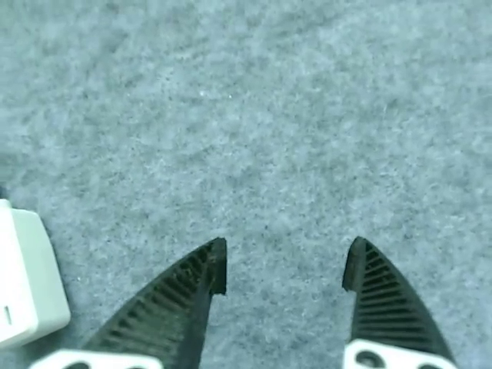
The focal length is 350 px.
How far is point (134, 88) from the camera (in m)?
0.150
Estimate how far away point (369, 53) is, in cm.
14.4
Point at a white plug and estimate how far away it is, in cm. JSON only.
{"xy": [34, 310], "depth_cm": 12.2}
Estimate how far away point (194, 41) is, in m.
0.150
